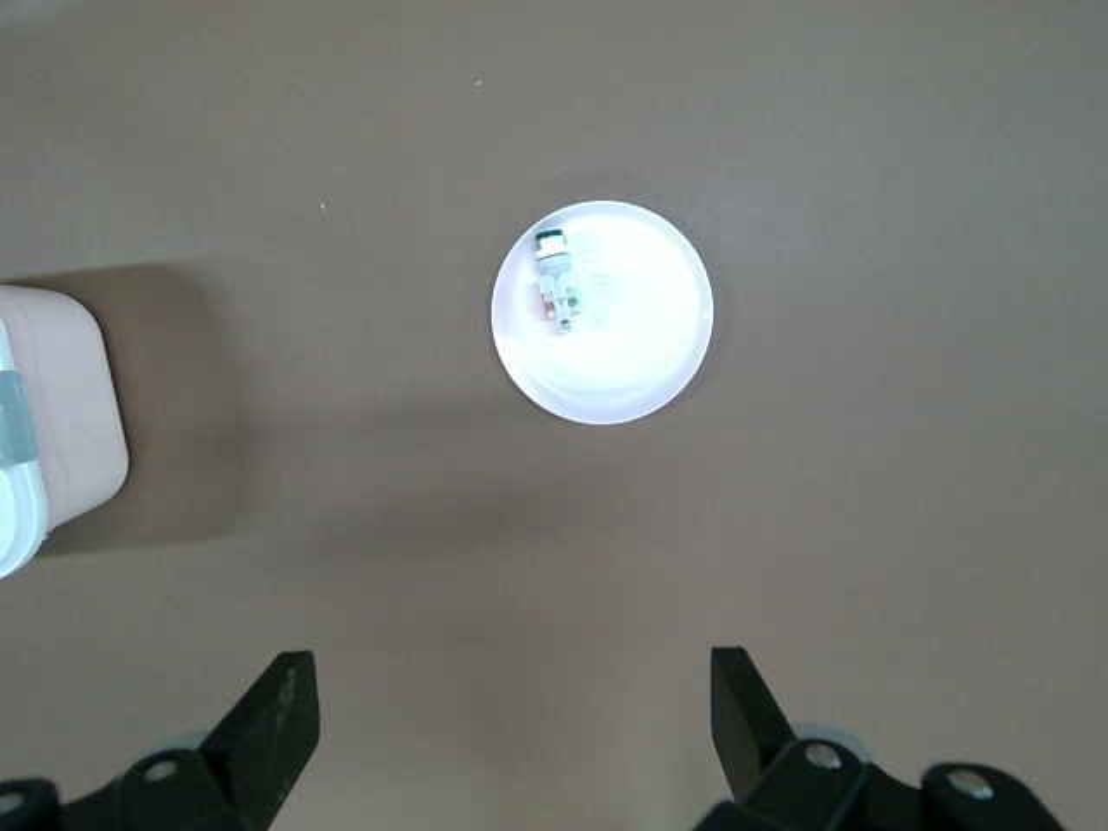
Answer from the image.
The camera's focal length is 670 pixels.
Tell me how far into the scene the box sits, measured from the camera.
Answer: around 0.513 meters
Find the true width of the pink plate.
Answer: around 0.187 meters
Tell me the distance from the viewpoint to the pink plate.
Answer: around 0.580 meters
